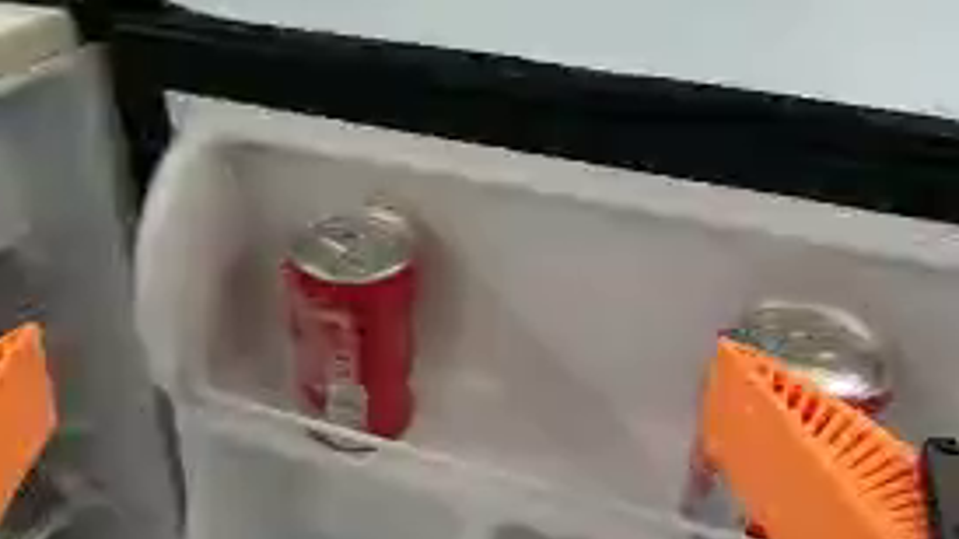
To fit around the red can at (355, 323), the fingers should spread 54 millimeters.
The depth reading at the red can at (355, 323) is 361 millimeters.
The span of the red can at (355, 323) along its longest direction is 97 millimeters.
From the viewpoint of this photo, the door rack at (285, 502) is 444 millimeters away.
